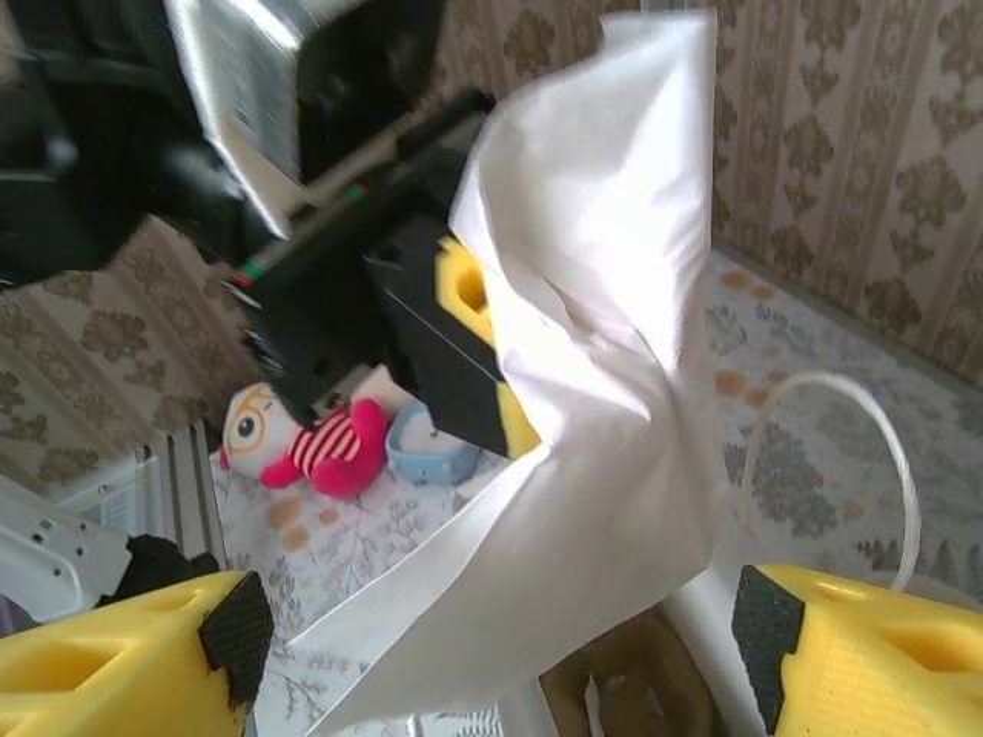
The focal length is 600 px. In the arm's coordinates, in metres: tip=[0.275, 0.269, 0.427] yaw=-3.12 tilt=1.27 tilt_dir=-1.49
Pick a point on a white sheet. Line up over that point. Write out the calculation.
White sheet: pixel (615, 306)
Where the gripper would land: below the image
Gap right in the image ≈ 0.027 m
Gap up in the image ≈ 0.061 m
Image right, in the arm's axes = (cos(yaw), sin(yaw)) = (cos(-3.12), sin(-3.12)) = (-1.000, -0.022)
Image up, in the arm's axes = (-sin(yaw), cos(yaw)) = (0.022, -1.000)
Move = gap right · image right + gap up · image up = 0.027 · (-1.000, -0.022) + 0.061 · (0.022, -1.000) = (-0.026, -0.062) m
Target = tip + move = (0.275, 0.269) + (-0.026, -0.062) = (0.249, 0.207) m
Length of the move = √((-0.026)² + (-0.062)²) = 0.067 m
Lined up before the move (within 0.02 m)? 0.067 ≥ 0.02, so no
